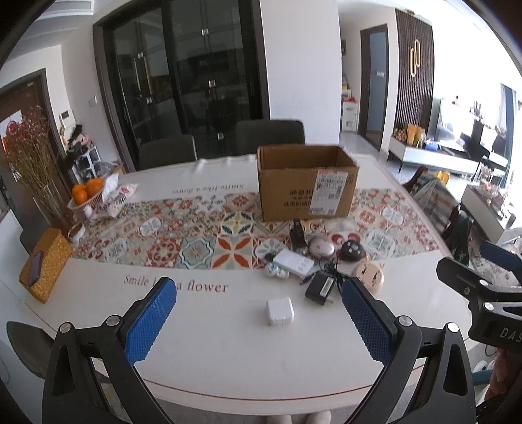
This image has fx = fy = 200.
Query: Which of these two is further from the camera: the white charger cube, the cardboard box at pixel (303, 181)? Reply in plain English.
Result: Looking at the white charger cube and the cardboard box at pixel (303, 181), the one further back is the cardboard box.
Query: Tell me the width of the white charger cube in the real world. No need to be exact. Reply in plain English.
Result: Side to side, the width of the white charger cube is about 4cm.
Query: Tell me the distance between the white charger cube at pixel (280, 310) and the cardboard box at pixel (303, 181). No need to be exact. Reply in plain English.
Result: The vector from the white charger cube at pixel (280, 310) to the cardboard box at pixel (303, 181) has a length of 27cm.
